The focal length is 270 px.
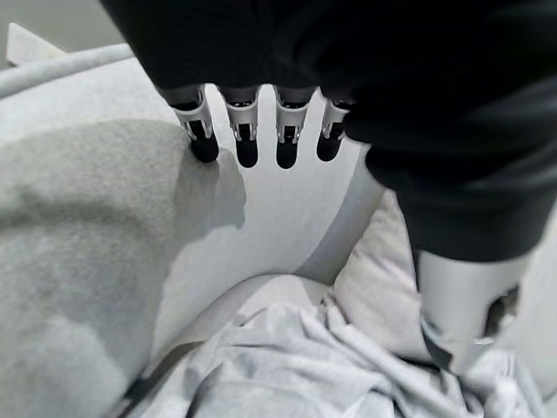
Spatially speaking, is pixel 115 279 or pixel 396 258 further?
pixel 396 258

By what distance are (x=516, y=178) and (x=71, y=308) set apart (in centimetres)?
11.4

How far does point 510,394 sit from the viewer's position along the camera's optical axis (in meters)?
0.250

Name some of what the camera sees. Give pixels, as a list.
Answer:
- cloth (331, 374)

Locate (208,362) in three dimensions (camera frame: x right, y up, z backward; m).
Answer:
(-0.049, -0.092, -0.181)

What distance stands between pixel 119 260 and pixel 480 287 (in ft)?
0.352

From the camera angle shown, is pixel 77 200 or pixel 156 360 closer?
pixel 77 200

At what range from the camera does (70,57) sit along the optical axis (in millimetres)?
107

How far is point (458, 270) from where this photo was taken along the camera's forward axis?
0.061 metres

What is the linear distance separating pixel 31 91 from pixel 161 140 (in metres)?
0.039

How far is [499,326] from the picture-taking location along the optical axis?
7.0 cm

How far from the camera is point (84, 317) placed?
88mm

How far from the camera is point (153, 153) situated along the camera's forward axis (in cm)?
10.2

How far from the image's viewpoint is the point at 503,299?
0.064m

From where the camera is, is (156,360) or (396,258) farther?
(396,258)

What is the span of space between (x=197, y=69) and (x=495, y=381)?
0.350 m

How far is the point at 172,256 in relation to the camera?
0.410ft

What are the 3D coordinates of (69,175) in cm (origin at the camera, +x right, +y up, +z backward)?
(-6.2, 1.4, -8.0)
